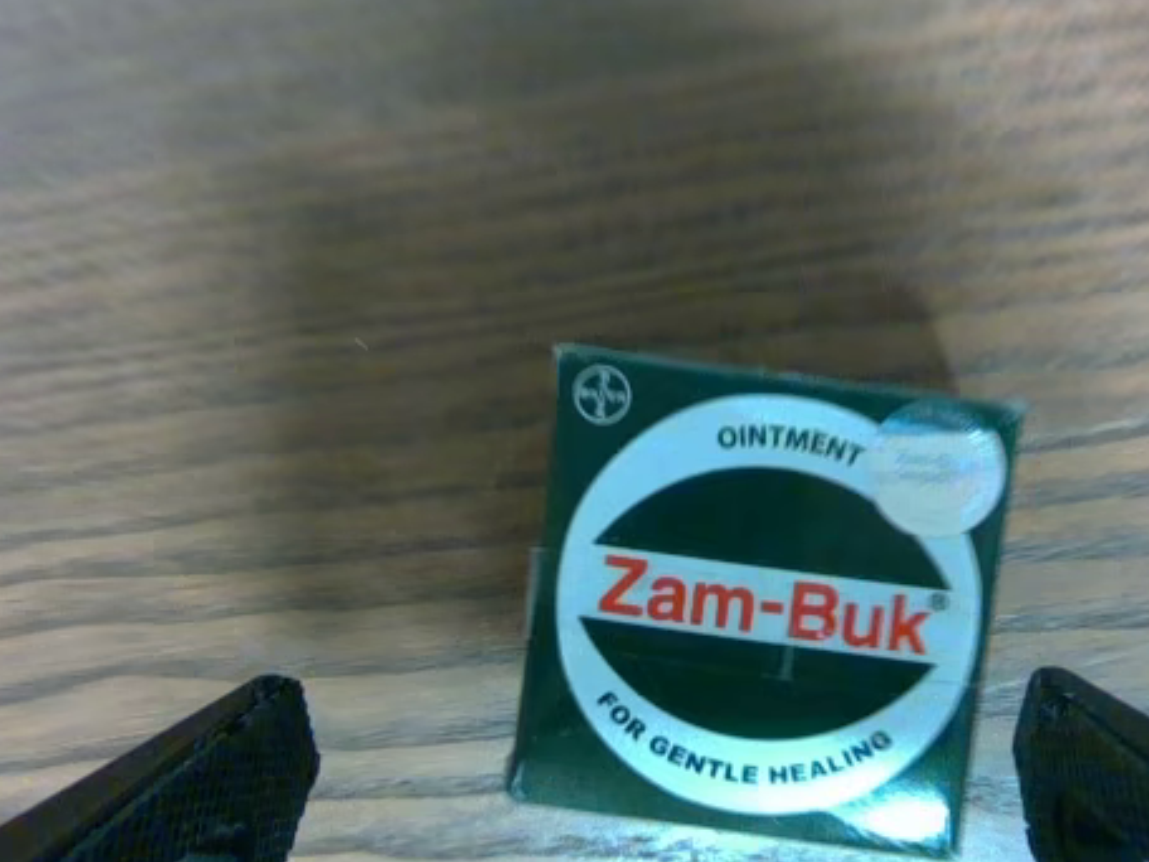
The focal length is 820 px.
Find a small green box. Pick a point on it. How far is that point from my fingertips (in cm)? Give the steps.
Where the fingertips would meet: at (636, 715), depth ~ 9.5 cm
Small green box: at (764, 578), depth ~ 10.7 cm
Forward = object depth - fingertip depth = 10.7 - 9.5 = 1.2 cm
Right of the fingertips ~ 1.7 cm
Down from the fingertips ~ -1.4 cm
Distance = sqrt(forward**2 + right**2 + down**2) = sqrt(1.2**2 + 1.7**2 + (-1.4)**2) = 2.5 cm
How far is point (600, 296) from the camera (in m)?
0.14
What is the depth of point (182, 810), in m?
0.07
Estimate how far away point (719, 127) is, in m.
0.14
